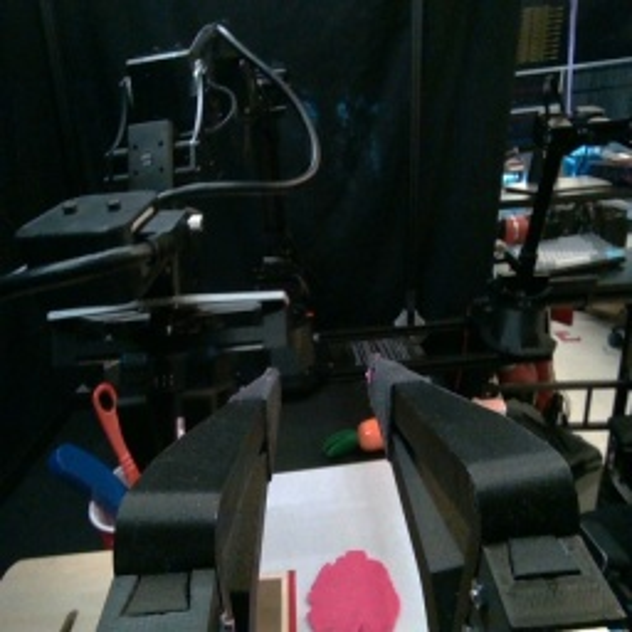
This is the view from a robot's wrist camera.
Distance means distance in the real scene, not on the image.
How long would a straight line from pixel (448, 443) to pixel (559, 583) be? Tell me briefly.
distance from pixel (448, 443) to pixel (559, 583) is roughly 0.026 meters
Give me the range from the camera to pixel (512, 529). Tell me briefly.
From the lens, pixel (512, 529) is about 0.071 meters away.
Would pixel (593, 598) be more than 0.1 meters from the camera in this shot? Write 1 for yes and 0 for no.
0
